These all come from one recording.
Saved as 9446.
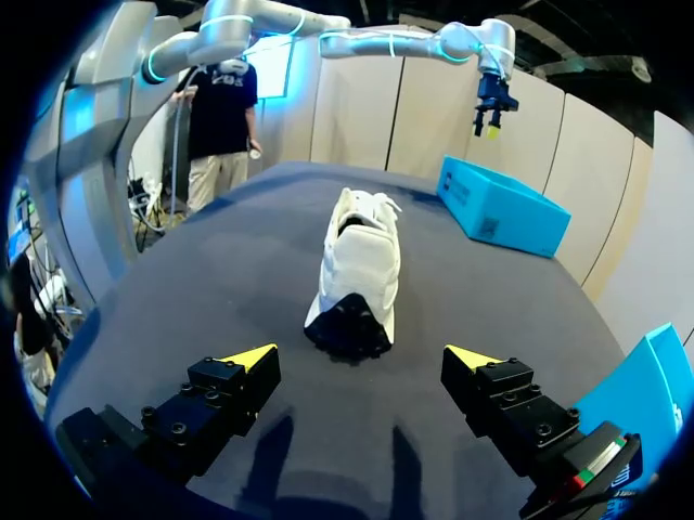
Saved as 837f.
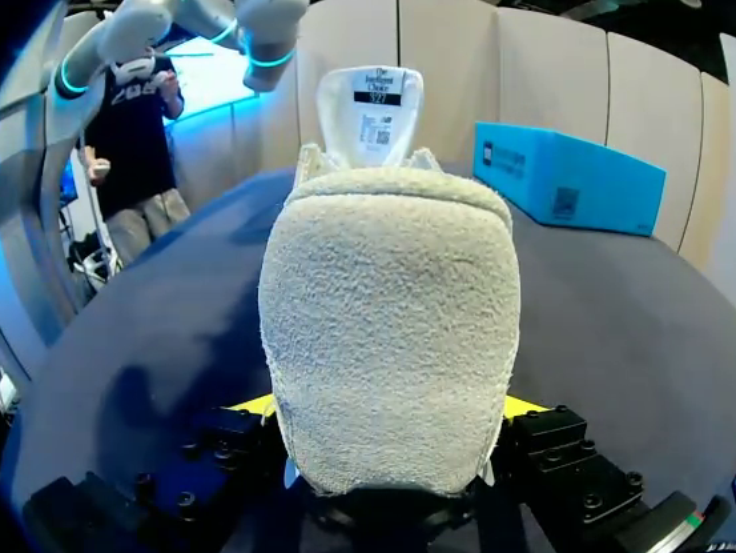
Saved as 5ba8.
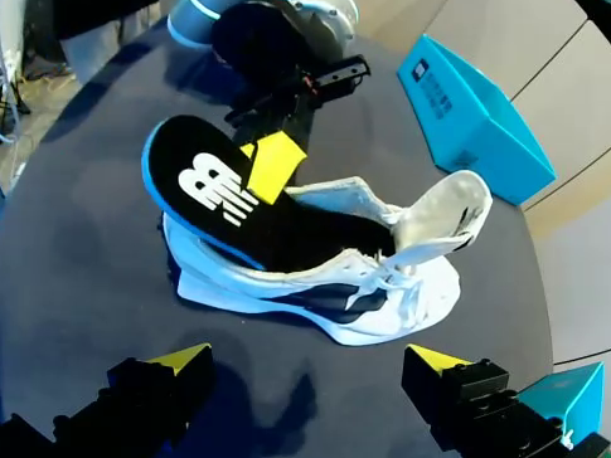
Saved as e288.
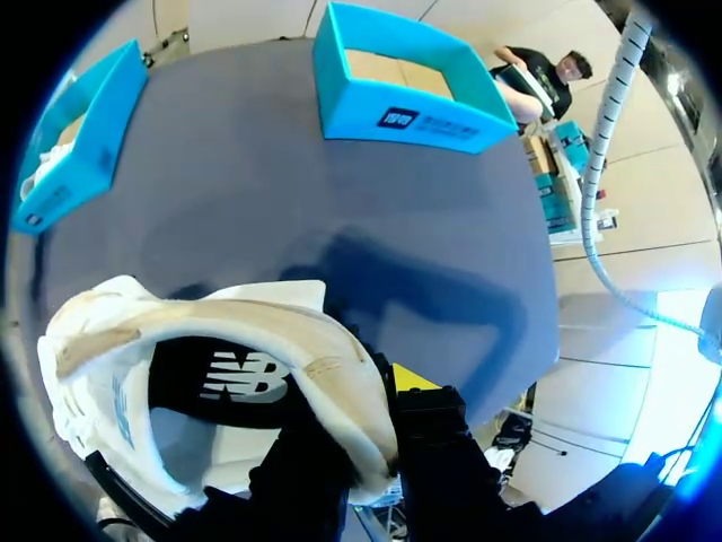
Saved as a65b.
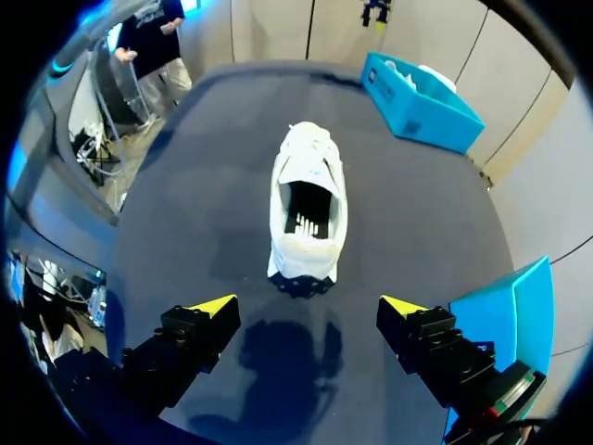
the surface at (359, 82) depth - 57.5 cm
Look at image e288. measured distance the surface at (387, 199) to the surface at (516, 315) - 41.6 cm
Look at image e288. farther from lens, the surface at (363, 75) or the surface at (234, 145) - the surface at (363, 75)
